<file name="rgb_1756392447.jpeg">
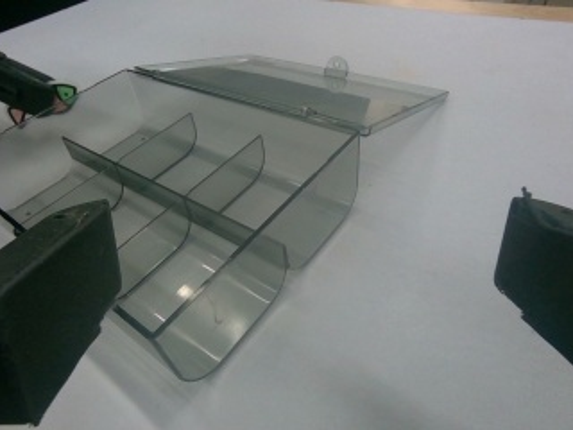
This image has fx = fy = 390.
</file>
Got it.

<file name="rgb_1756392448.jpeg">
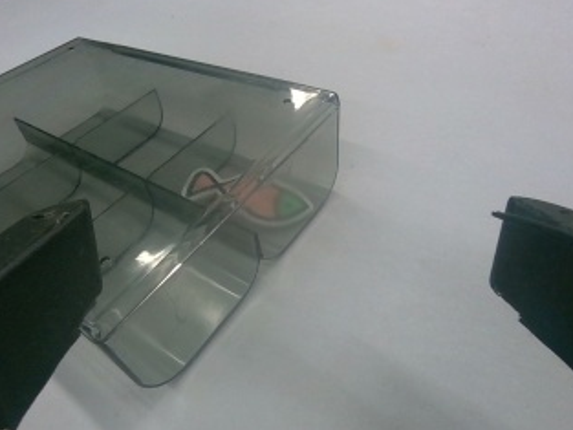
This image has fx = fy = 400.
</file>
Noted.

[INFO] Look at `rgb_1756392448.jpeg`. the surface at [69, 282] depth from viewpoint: 7.5 cm
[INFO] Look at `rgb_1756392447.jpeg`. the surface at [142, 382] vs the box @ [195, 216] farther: the box @ [195, 216]
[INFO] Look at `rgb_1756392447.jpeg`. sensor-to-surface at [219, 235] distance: 19.2 cm
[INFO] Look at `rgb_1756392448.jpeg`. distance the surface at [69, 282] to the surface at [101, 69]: 21.2 cm
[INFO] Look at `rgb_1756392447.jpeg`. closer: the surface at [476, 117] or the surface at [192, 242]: the surface at [192, 242]
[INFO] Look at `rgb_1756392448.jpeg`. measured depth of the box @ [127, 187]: 18.6 cm
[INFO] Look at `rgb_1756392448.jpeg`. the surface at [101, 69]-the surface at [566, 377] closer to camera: the surface at [566, 377]
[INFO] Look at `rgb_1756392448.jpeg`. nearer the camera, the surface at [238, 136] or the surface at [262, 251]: the surface at [262, 251]
